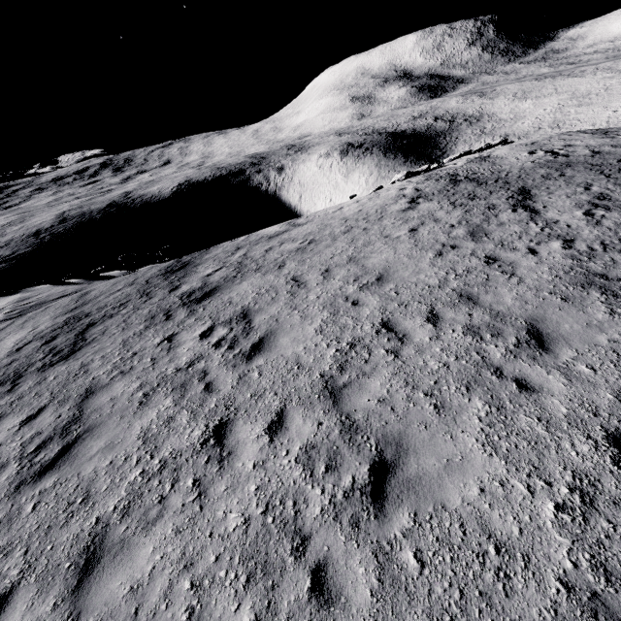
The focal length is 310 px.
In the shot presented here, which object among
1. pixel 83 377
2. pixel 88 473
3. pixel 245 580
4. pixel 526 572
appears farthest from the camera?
pixel 83 377

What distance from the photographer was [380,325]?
7.14 m

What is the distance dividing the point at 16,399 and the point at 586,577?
10937mm

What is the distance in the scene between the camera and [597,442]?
405 centimetres

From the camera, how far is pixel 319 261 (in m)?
11.0

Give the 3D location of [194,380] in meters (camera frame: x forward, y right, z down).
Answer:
(6.83, -2.55, 1.55)

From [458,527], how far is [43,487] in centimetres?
647

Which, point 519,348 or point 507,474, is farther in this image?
point 519,348

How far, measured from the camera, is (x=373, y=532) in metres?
3.73

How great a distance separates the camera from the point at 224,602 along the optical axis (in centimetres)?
345

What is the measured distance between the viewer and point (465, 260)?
350 inches

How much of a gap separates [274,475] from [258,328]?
412 cm

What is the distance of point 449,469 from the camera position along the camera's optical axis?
4.16m

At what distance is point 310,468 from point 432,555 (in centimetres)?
181

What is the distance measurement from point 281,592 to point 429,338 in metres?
4.82

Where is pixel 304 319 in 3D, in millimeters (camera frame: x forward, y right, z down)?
(8008, -163, 238)

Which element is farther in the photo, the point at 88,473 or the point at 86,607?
the point at 88,473

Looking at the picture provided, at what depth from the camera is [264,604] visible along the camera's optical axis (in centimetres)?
336

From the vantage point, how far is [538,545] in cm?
331

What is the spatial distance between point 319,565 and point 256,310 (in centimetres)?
638

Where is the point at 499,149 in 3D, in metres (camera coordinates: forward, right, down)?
(21.44, 13.03, -11.09)

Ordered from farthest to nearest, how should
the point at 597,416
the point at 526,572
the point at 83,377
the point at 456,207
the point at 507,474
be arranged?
the point at 456,207, the point at 83,377, the point at 597,416, the point at 507,474, the point at 526,572

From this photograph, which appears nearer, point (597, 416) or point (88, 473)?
point (597, 416)
